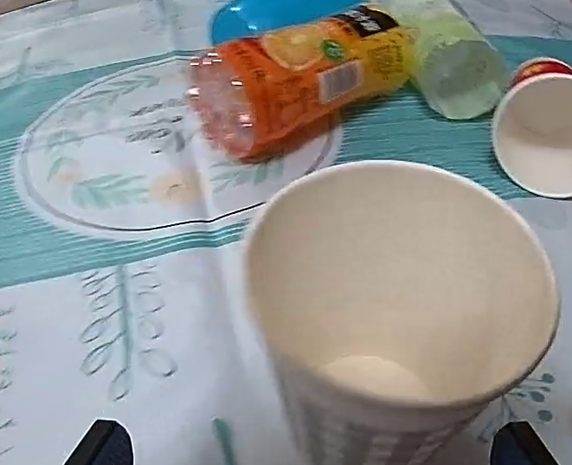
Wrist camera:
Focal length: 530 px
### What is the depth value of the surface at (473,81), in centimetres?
around 30.5 cm

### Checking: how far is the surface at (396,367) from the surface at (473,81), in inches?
around 8.0 in

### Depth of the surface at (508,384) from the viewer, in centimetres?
around 9.2 cm

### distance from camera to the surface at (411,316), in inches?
around 6.4 in

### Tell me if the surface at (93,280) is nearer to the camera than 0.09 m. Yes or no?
no

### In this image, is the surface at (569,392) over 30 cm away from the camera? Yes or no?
no

